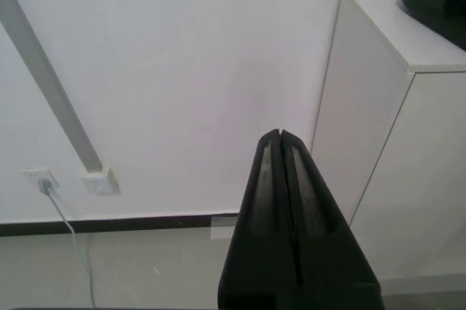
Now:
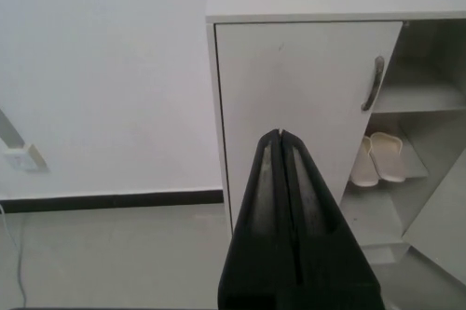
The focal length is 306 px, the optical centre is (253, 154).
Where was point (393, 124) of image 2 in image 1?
out of view
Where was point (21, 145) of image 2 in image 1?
[100, 169]
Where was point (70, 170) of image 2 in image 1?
[143, 192]
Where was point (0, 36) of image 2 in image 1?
[103, 64]
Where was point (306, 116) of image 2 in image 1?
[462, 160]
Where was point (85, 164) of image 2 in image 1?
[160, 186]
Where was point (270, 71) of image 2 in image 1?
[451, 118]
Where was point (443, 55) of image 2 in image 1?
out of view
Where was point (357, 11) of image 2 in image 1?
out of view
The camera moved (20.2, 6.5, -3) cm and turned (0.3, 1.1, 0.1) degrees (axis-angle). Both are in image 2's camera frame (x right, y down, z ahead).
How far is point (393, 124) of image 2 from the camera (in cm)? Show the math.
Match in image 1: out of view, so can't triangulate
Depth by eye: about 81.9 cm
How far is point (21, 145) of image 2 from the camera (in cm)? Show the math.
Match in image 1: (100, 169)
Lens distortion: small
Corrected for the turn = (100, 169) rotated by (-0.3, -1.1, -0.1) degrees = (93, 171)
Shift in x = 93 - 21 = 72 px
Pixels from centre = 93 - 253 = -160 px
Depth = (focal length * move right - pixels from centre * move ahead) / shift = (306 * 20.2 - (-160) * (-3)) / 72 = (6181.2 - 480) / 72 = 5701.2 / 72 = 79.2 cm
